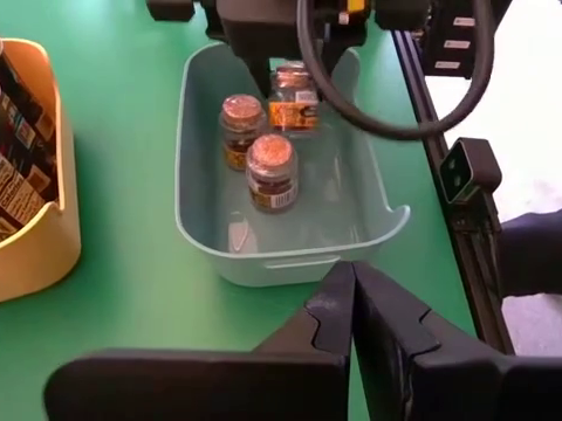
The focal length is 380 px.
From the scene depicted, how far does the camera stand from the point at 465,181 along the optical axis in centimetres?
29.3

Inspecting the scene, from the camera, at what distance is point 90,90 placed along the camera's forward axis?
406mm

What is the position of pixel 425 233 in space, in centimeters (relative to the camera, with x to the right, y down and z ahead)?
(12.3, 1.9, 31.5)

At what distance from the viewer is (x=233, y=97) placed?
31.0 centimetres

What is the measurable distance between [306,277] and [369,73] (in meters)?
0.275

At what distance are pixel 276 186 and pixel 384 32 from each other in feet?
1.019

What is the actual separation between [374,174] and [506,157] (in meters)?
1.418

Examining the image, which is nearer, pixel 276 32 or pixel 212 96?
pixel 276 32

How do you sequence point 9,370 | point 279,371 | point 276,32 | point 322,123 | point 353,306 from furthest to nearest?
point 322,123 > point 9,370 > point 276,32 > point 353,306 > point 279,371

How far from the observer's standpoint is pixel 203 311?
27.8 cm

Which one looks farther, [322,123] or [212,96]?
[322,123]

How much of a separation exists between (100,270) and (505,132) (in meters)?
1.650

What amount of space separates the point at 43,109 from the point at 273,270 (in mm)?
248

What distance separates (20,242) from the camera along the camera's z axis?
22.2 cm

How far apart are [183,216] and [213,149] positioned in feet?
0.411

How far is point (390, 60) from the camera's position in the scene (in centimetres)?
44.5

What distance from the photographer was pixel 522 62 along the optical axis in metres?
1.772

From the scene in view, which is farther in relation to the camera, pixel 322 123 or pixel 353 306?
pixel 322 123

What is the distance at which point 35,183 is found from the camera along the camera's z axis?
297 millimetres

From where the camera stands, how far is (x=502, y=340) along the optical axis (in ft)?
0.855

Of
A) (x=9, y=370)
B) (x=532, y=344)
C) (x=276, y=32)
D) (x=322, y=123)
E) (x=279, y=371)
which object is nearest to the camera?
(x=279, y=371)

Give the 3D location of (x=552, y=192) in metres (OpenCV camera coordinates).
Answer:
(1.009, -0.068, 1.337)

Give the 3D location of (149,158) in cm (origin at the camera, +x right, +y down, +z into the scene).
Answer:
(-12.0, -4.8, 35.6)
